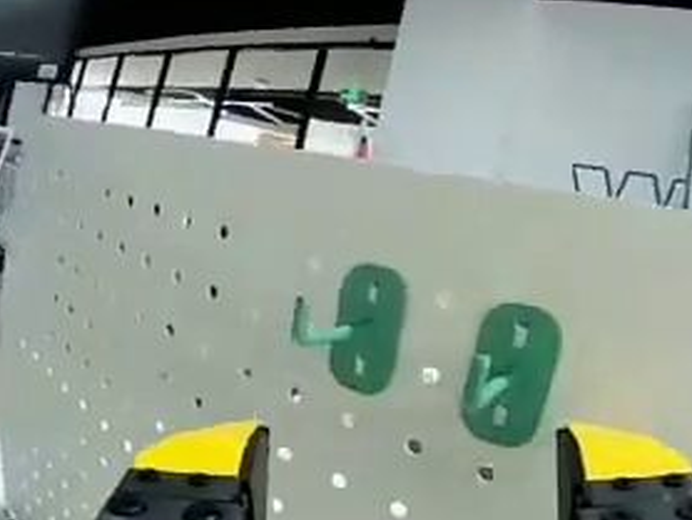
Input: Given 0.12 m, is the spot at pixel (x=451, y=292) nearer the camera than that?
[A] Yes [B] No
Output: [B]
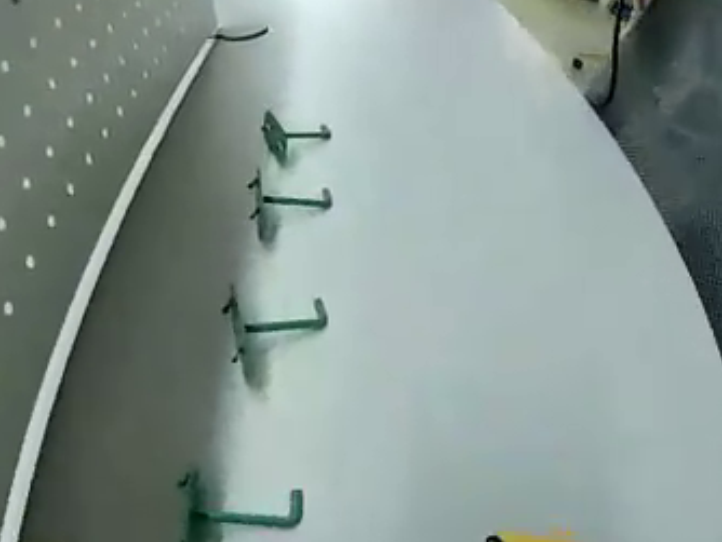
Input: Given 0.5 m, is the spot at pixel (x=511, y=260) nearer the camera than that?
[A] No [B] Yes
Output: [B]
